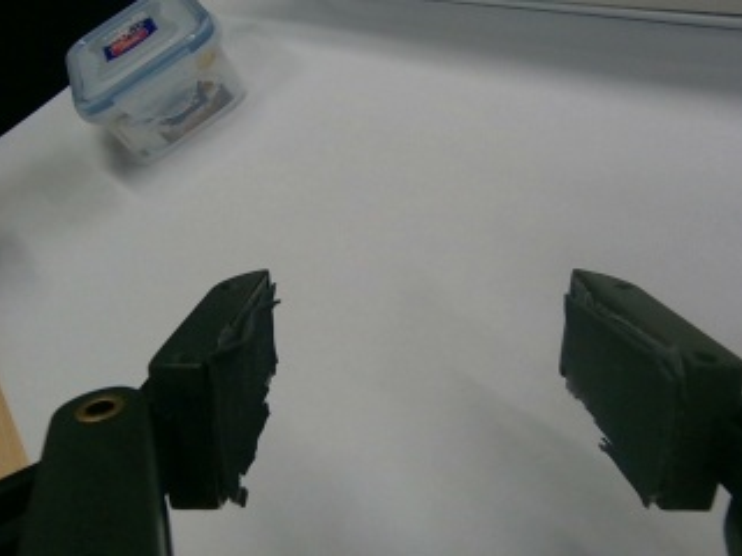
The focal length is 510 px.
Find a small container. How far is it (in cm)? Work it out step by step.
Position in the image: (154, 79)
Edges: (86, 120), (219, 31)
Size in pixels = √((219 - 86)² + (120 - 31)²) = 160 px
Real size ≈ 9.0 cm
Distance from the camera = focal length · real size / size in pixels = 510 · 9.0 / 160 = 28.7 cm
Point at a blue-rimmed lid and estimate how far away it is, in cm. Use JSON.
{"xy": [158, 31], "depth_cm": 30.0}
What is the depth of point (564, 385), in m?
0.15
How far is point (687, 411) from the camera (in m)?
0.07
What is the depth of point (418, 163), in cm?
23.0
